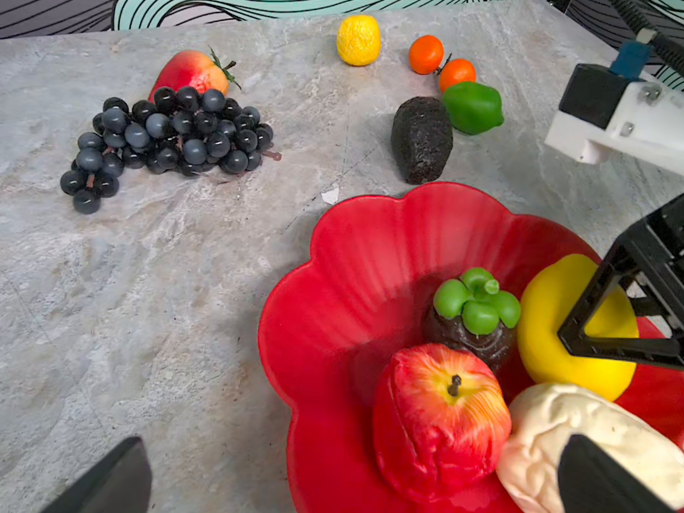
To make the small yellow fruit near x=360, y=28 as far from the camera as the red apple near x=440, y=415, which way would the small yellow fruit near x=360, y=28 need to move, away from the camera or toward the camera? toward the camera
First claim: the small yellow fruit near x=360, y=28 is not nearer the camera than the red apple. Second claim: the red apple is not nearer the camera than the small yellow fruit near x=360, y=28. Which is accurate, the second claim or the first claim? the first claim
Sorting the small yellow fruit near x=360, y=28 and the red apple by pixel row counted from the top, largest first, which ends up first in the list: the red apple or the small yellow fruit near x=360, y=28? the red apple
